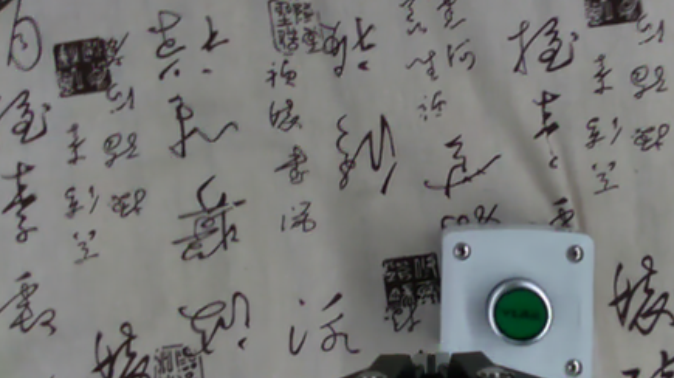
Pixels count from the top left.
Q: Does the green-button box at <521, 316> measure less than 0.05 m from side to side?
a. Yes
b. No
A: a
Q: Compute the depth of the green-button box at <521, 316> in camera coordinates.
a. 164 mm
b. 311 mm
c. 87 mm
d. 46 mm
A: b
